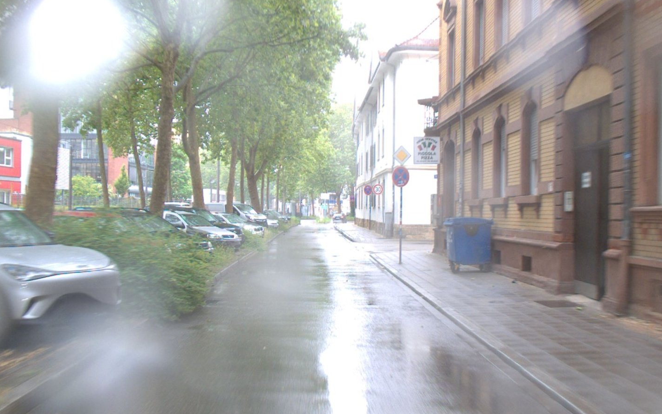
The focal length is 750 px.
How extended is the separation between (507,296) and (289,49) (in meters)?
17.2

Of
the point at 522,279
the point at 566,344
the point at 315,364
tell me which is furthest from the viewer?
the point at 522,279

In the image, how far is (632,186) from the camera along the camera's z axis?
10774 mm

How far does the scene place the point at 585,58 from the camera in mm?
12398

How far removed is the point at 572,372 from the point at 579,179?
277 inches

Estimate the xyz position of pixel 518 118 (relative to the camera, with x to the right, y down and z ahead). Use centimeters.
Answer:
(421, -190, 1696)

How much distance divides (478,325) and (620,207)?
2.92 meters

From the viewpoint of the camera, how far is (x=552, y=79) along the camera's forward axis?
14.6 meters

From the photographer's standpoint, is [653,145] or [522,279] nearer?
[653,145]

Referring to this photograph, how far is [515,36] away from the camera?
56.9 ft

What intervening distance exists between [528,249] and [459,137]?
314 inches

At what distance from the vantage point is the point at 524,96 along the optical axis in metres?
16.4

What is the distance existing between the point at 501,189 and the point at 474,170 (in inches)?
105

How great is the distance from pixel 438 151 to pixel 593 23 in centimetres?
1407

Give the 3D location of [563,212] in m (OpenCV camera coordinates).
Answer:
(4.18, 0.10, 13.57)

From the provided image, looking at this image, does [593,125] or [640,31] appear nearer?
[640,31]

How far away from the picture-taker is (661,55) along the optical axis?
1025 centimetres

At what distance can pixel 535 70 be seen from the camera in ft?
50.4

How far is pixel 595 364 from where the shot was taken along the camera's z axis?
733 centimetres

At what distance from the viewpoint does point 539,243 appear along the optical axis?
48.8 feet

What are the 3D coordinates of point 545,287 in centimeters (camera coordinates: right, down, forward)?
(411, 148, 1449)

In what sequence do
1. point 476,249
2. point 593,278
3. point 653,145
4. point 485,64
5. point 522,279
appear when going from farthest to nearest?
point 485,64, point 476,249, point 522,279, point 593,278, point 653,145

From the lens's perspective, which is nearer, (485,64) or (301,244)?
(485,64)
